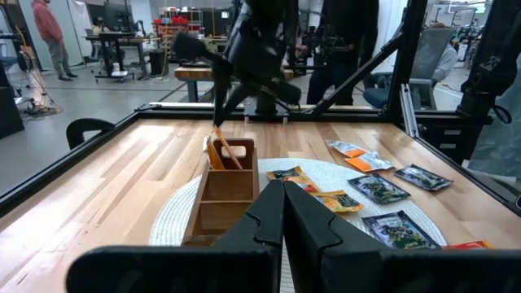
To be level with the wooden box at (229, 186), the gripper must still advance 24 centimetres.
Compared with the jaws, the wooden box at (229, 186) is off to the left.
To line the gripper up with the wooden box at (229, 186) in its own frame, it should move 6 centimetres left and 13 centimetres down.
